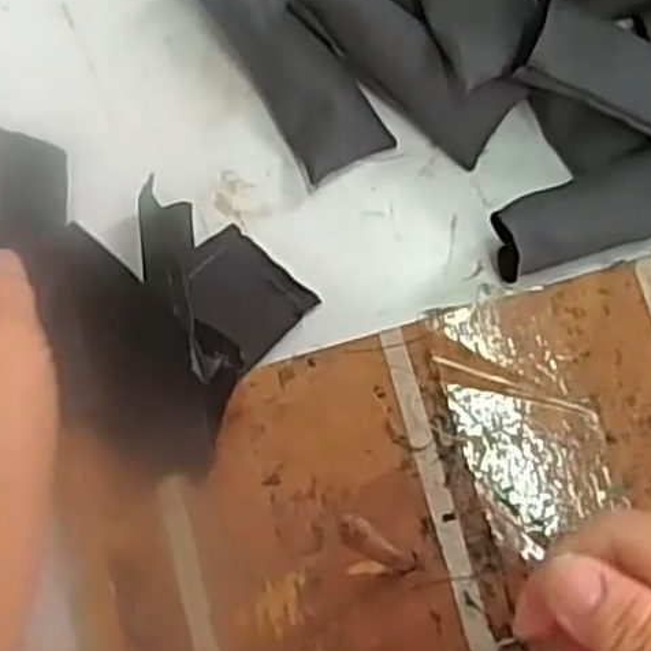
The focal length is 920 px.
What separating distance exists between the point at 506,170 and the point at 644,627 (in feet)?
0.722

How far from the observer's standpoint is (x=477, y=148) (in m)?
0.396

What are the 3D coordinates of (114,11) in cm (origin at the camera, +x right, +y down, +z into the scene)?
(-9.9, -14.9, 43.6)

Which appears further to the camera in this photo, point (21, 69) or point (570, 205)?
point (21, 69)

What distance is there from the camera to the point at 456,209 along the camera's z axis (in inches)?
15.59

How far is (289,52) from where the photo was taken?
0.392 meters

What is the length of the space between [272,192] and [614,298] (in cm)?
15.4

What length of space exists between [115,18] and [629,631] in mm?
348

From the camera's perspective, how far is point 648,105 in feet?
1.192

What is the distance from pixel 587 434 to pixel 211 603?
15.7 centimetres

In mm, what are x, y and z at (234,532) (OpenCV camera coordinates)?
(-34, 79, 361)

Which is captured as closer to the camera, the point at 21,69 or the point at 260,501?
the point at 260,501

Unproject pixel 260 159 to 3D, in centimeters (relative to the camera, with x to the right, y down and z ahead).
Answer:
(-2.8, -7.5, 41.0)

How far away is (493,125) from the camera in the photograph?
1.285 feet

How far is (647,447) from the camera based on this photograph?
35.5 centimetres

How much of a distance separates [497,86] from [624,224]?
80 millimetres

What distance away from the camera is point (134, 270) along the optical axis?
39.0 cm

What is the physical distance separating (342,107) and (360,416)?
0.439 ft

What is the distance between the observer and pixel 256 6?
39.6cm

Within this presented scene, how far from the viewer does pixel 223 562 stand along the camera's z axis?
0.359 metres

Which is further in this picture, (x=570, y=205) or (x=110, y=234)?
(x=110, y=234)
